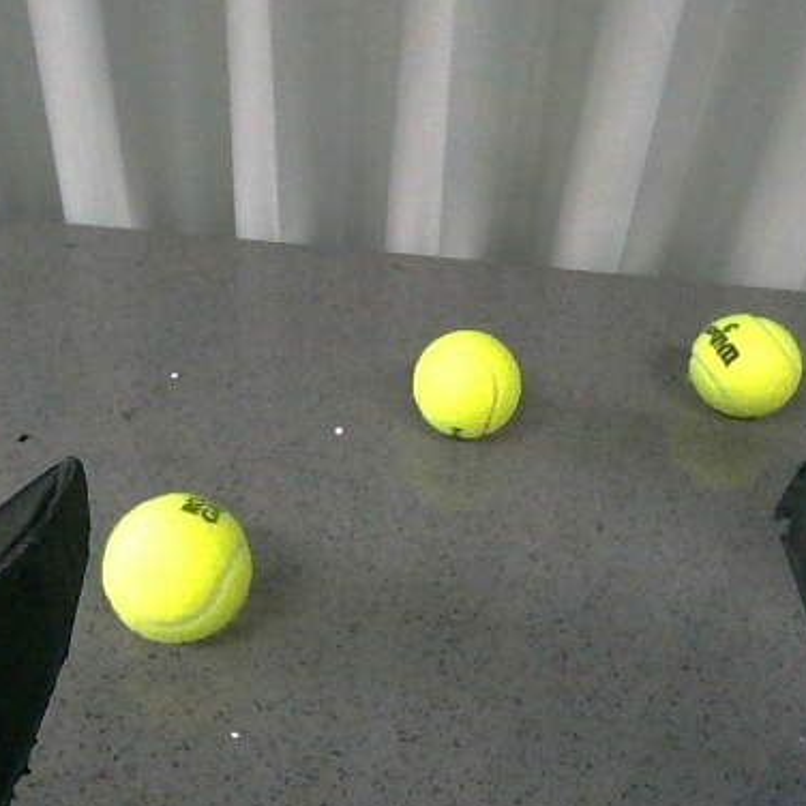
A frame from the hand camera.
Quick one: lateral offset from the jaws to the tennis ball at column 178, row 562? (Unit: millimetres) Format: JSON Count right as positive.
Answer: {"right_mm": -84}
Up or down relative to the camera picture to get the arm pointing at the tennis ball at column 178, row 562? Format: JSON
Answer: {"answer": "down"}
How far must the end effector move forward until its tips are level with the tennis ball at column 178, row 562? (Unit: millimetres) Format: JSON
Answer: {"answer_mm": 190}
